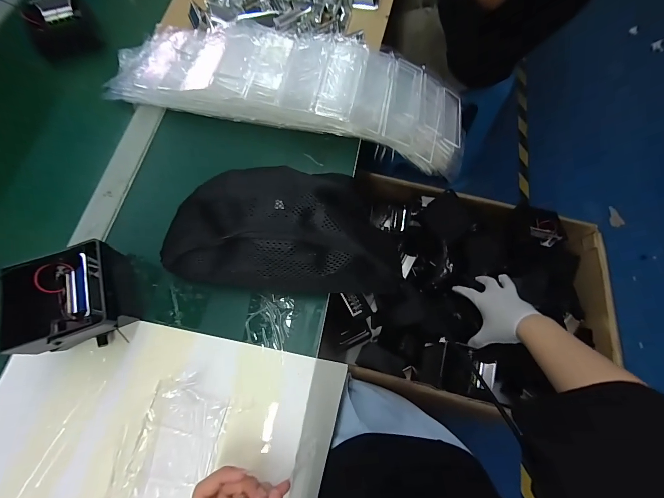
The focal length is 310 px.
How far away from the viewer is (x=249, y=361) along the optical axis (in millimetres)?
350

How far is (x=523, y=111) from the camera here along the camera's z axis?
4.128 ft

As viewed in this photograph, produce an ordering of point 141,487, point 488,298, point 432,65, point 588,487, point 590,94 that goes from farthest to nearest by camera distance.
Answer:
1. point 590,94
2. point 432,65
3. point 488,298
4. point 588,487
5. point 141,487

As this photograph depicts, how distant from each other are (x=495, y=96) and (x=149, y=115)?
0.871 metres

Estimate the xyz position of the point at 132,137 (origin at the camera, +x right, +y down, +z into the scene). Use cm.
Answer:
(-28.1, -15.7, 43.4)

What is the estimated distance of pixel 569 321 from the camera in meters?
0.603

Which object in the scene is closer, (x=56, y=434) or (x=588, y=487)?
(x=56, y=434)

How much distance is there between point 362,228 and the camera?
380 mm

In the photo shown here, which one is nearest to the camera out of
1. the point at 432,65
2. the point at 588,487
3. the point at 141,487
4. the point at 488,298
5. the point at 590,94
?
the point at 141,487

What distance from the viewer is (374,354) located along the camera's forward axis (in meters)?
0.581

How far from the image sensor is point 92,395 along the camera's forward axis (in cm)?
33.2

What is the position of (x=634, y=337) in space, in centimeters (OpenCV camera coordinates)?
(105.6, 30.9, 107.4)

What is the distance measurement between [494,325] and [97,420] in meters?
0.556

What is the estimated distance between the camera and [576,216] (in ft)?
4.113

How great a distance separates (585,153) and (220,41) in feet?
4.760

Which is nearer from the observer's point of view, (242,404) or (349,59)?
(242,404)

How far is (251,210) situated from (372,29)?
390 mm

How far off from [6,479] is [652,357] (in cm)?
160.1

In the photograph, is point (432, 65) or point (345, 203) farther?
point (432, 65)

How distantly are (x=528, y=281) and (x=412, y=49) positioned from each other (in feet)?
1.946

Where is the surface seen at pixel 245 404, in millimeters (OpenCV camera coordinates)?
(-95, 169, 335)

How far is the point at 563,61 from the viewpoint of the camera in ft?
4.132

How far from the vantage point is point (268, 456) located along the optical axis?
12.53 inches
